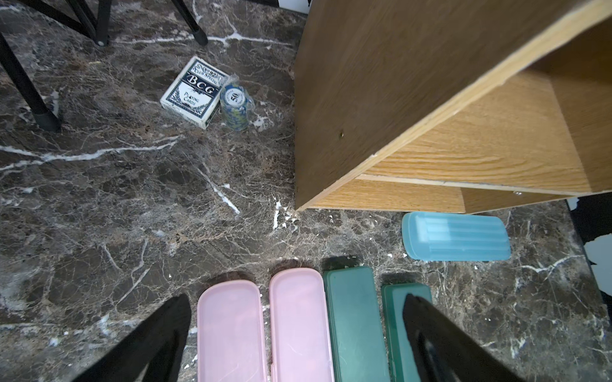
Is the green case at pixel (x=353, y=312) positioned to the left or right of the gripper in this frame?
right
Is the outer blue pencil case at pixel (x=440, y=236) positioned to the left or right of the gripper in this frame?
right
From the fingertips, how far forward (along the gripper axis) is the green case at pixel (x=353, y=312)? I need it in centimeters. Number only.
12
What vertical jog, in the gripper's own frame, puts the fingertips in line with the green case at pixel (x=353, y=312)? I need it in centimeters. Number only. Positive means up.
-18
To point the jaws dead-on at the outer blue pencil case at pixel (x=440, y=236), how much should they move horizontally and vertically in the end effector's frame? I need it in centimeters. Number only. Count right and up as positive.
[23, -15]
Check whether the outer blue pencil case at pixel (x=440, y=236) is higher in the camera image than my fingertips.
yes
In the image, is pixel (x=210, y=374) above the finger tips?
no
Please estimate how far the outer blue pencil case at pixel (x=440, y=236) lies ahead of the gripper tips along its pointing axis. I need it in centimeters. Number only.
22
